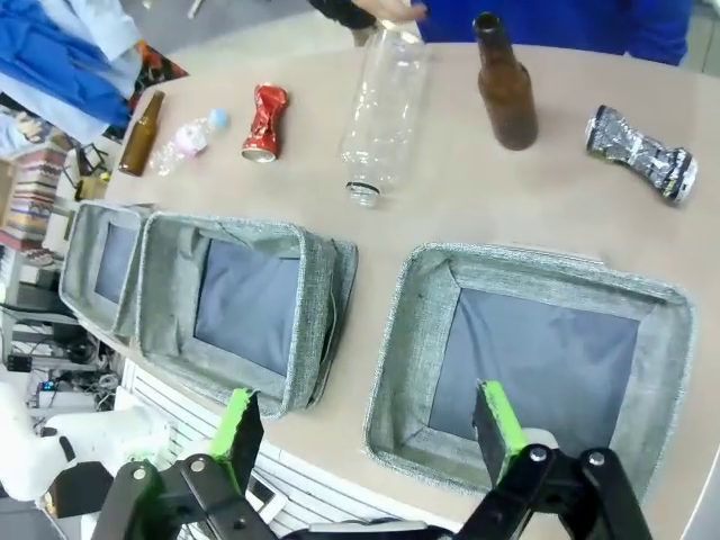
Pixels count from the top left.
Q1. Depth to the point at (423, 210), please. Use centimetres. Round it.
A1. 48 centimetres.

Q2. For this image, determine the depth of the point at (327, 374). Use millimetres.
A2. 493 millimetres.

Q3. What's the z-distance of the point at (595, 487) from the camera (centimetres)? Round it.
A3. 8 centimetres.

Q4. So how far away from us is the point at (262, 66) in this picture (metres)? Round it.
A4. 0.65 metres.

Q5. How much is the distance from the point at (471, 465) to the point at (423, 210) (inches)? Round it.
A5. 12 inches.

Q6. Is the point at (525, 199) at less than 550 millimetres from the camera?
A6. Yes.

